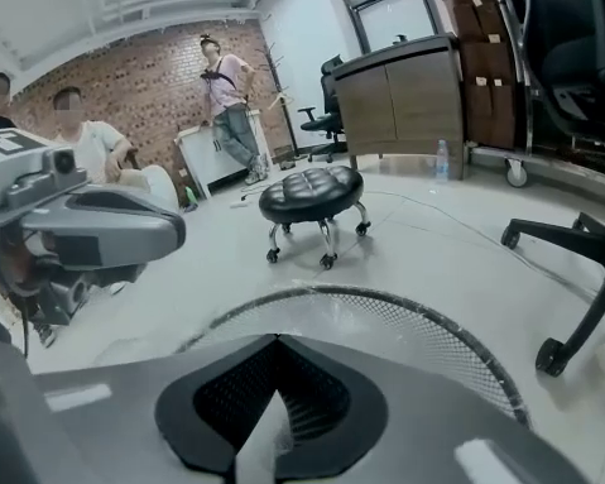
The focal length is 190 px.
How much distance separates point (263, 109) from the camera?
240.8 cm

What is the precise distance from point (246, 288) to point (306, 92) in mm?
2750

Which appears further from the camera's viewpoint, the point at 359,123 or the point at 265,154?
the point at 265,154

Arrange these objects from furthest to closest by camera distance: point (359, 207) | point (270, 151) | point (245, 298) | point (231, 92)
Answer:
point (270, 151) > point (231, 92) > point (359, 207) > point (245, 298)

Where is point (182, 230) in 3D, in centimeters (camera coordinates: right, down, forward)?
(-8.0, -0.8, 11.2)

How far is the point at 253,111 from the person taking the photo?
198.5 cm

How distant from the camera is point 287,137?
8.762 feet

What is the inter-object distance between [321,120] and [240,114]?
85.6 centimetres

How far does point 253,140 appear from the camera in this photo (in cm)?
190.1

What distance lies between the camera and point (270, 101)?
2.43 meters

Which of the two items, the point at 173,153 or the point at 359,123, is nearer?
the point at 359,123

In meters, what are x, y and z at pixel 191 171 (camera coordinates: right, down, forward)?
(-1.361, -0.893, 2.053)

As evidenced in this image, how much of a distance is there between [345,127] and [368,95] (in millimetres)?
287

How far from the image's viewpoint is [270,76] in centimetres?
227.6

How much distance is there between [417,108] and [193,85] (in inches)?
102.71

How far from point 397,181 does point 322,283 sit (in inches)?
34.21

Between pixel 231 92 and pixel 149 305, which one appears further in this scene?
pixel 231 92

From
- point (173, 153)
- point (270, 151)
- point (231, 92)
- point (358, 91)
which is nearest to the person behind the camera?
point (358, 91)

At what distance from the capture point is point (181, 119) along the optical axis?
189.4 centimetres

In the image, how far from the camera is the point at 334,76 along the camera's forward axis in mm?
1067

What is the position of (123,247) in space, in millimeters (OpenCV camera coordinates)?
(-105, 3, 85)

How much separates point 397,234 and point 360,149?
0.90 m

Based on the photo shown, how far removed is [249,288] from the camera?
57.1cm
